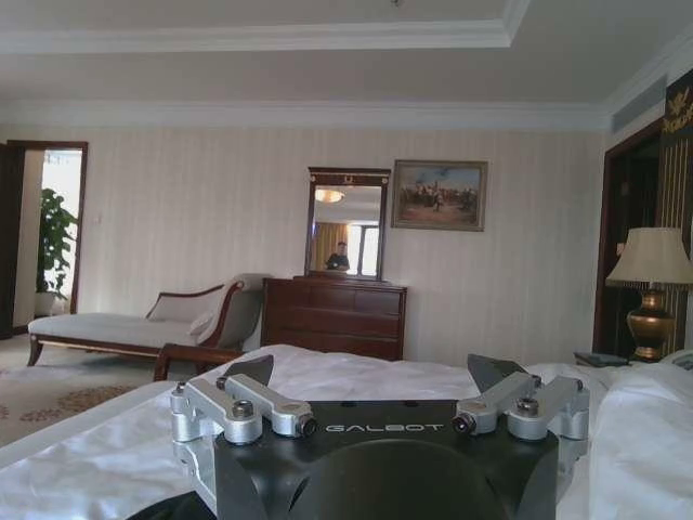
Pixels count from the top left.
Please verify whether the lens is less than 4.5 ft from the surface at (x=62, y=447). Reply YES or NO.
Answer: YES.
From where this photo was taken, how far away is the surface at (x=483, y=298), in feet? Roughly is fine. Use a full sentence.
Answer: Seen from the camera, the surface at (x=483, y=298) lies at a depth of 12 ft.
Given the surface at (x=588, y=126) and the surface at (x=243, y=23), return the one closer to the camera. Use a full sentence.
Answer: Between the surface at (x=588, y=126) and the surface at (x=243, y=23), the one that comes first in depth is the surface at (x=243, y=23).
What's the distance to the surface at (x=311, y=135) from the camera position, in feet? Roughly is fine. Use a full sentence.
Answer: The surface at (x=311, y=135) appears at a camera distance of 13 ft.
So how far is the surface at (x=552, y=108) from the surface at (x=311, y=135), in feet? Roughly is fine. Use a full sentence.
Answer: The surface at (x=311, y=135) lies at a distance from the surface at (x=552, y=108) of about 7 ft.
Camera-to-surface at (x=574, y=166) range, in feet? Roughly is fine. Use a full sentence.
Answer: The camera is separated from the surface at (x=574, y=166) by 11 ft.
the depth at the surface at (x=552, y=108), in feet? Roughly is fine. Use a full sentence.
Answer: The camera sees the surface at (x=552, y=108) at a depth of 12 ft.
